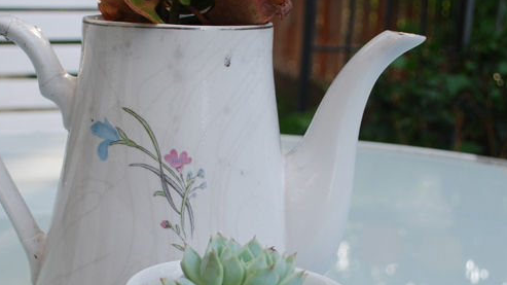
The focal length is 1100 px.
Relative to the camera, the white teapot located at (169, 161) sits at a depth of 51.1 centimeters.
